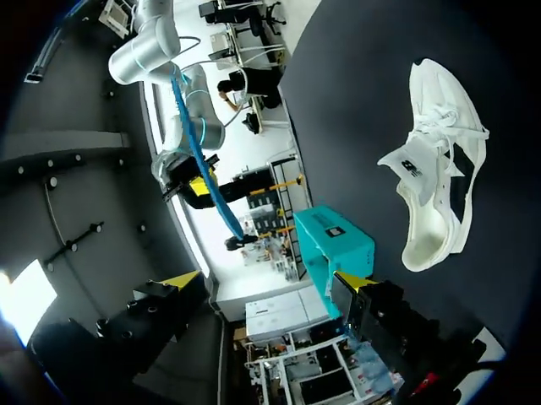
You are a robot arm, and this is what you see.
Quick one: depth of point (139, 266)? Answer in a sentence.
Its depth is about 2.3 m.
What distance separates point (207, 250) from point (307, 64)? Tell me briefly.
Roughly 3.7 m in a straight line.
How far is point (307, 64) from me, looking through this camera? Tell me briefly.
Roughly 0.5 m from the viewpoint.
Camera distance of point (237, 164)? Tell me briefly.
Approximately 3.1 m.
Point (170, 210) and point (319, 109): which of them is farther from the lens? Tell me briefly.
Farther: point (170, 210)
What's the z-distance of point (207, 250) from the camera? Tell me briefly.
Roughly 3.6 m.
